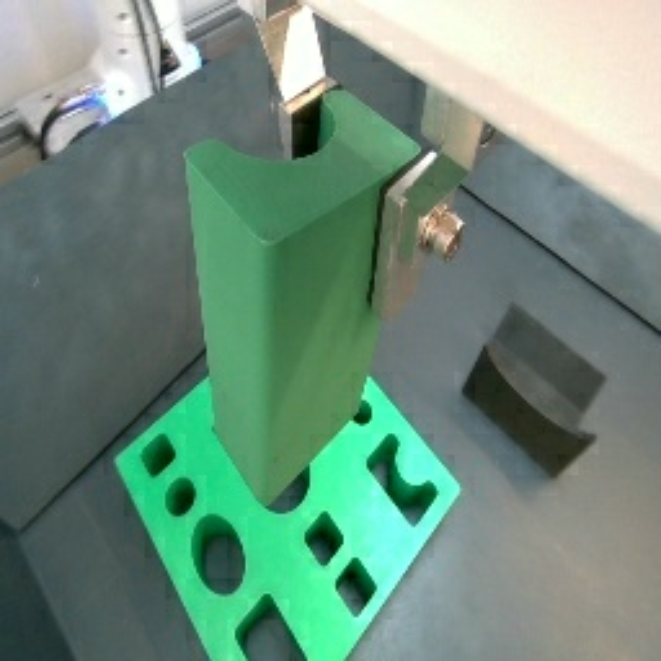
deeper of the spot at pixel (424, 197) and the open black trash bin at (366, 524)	Open black trash bin not visible
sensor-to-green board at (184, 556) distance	33.5 cm
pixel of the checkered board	No checkered board in this image
